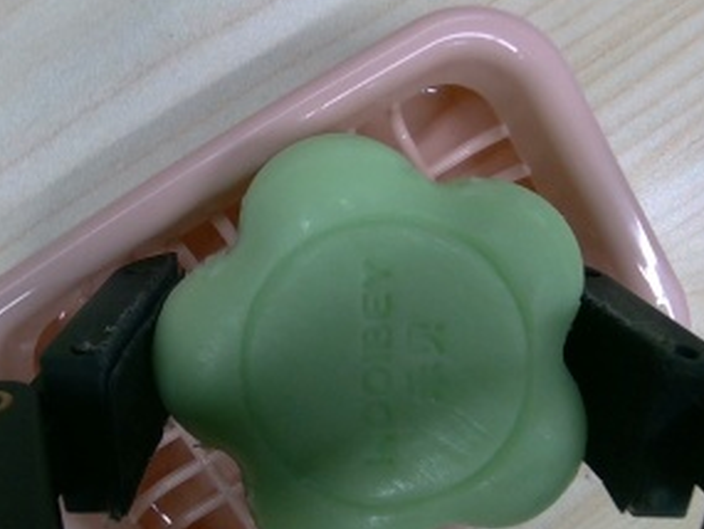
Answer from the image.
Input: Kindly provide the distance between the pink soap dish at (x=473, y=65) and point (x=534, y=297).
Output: 4.7 cm
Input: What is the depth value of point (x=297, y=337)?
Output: 7.0 cm
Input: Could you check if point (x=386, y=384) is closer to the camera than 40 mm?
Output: no
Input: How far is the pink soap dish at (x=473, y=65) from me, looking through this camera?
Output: 9.8 cm
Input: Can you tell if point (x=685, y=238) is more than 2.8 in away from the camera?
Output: yes
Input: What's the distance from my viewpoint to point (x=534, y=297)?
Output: 7.4 cm
